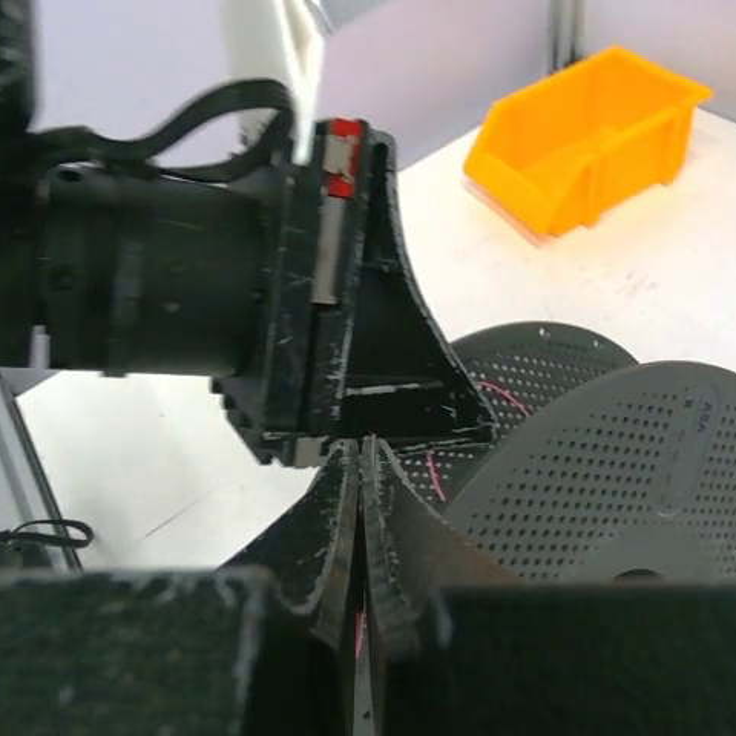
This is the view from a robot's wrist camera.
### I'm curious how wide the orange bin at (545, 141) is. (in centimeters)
Around 13.4 cm

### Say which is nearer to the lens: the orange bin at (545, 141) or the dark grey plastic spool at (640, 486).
The dark grey plastic spool

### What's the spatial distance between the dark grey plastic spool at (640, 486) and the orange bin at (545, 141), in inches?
Around 20.2 in

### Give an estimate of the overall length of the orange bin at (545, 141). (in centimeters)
Around 19.7 cm

